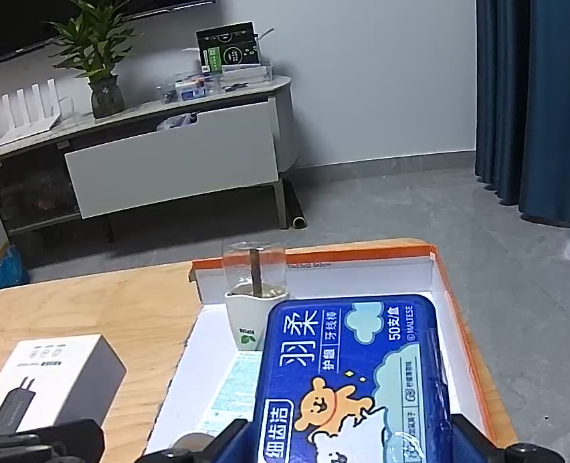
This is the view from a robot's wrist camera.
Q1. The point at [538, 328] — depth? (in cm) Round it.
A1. 93 centimetres

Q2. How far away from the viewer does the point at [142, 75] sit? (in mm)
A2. 1632 millimetres

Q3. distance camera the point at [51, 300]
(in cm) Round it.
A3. 55 centimetres

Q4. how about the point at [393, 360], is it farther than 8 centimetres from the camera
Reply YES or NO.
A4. YES

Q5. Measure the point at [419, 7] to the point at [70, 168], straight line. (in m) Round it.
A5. 1.21 metres

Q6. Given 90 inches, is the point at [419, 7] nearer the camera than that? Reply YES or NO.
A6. YES

